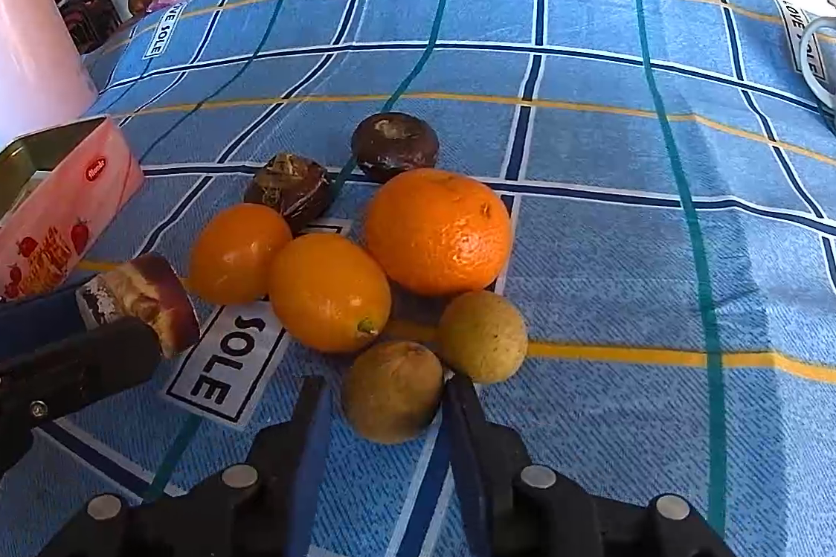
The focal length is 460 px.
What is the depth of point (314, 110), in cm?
26.6
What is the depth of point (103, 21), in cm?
294.6
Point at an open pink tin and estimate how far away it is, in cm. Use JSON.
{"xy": [81, 195], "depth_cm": 20.5}
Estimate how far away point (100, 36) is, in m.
2.951
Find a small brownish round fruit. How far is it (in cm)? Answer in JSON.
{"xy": [393, 390], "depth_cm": 11.1}
